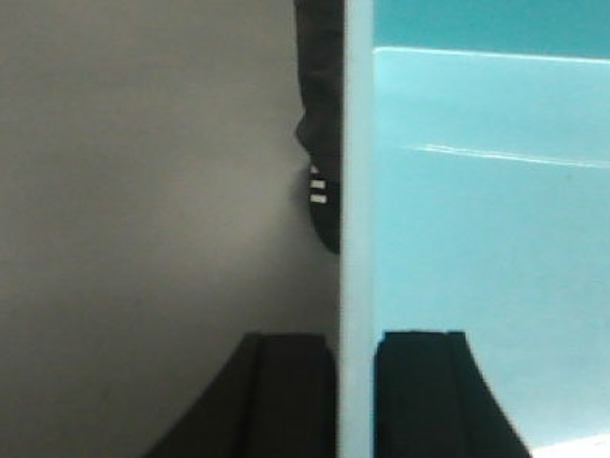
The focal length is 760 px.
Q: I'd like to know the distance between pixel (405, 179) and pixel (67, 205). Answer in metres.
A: 1.23 m
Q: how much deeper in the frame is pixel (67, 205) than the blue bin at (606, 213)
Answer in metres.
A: 1.17 m
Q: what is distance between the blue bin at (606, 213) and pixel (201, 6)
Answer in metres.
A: 1.61 m
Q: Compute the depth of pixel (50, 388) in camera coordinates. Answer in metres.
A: 1.21 m
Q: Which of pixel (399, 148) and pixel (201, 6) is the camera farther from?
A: Pixel (201, 6)
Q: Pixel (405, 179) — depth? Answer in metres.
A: 0.25 m
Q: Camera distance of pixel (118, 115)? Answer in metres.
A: 1.52 m
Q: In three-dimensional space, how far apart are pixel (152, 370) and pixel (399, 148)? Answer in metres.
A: 1.05 m
